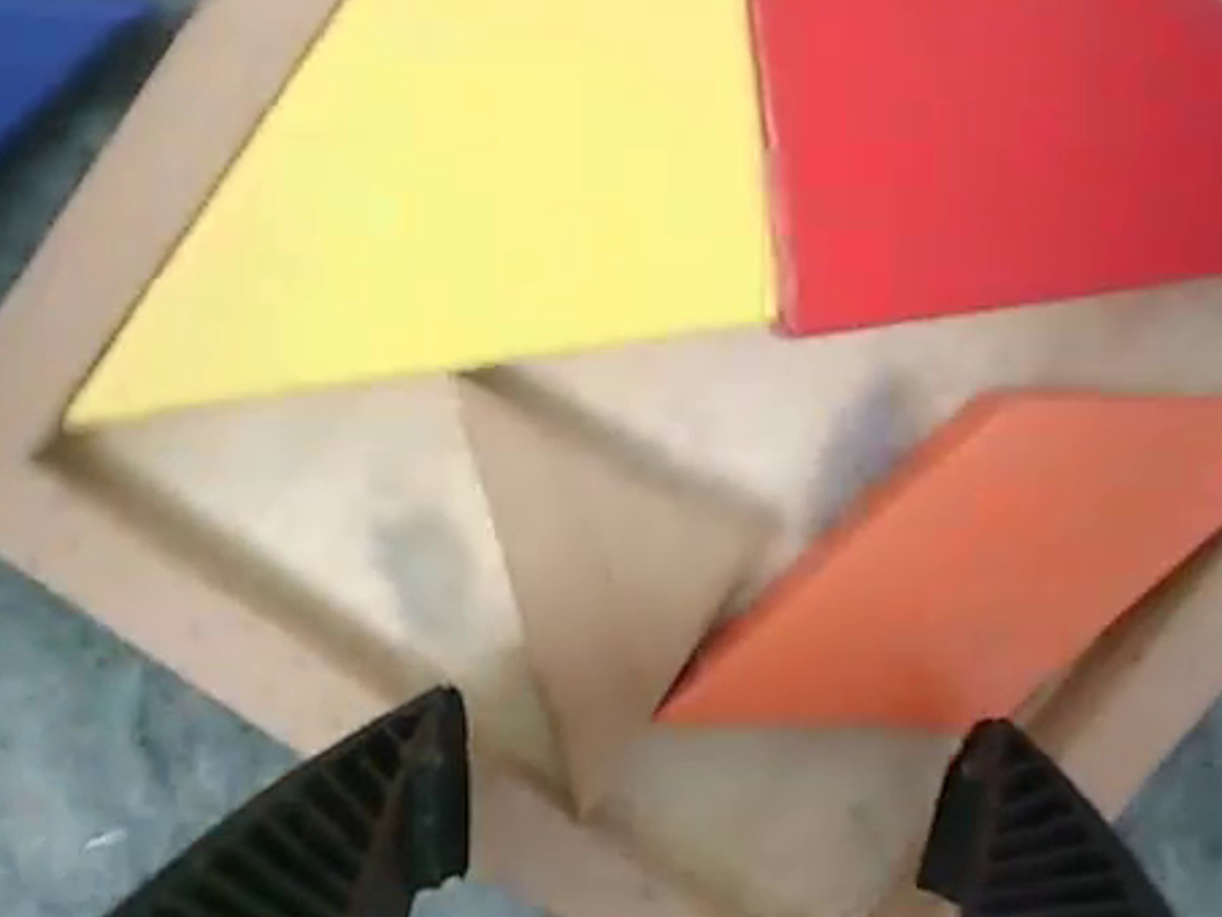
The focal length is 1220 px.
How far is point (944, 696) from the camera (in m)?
0.13
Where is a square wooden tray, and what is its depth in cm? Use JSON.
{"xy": [214, 604], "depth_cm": 12.5}
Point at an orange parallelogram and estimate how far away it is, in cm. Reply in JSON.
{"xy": [974, 566], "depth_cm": 12.7}
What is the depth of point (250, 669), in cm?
12.7
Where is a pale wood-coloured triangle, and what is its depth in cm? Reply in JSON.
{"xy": [590, 566], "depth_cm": 12.9}
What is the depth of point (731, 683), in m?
0.13
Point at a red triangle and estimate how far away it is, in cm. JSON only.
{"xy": [1001, 77], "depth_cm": 11.7}
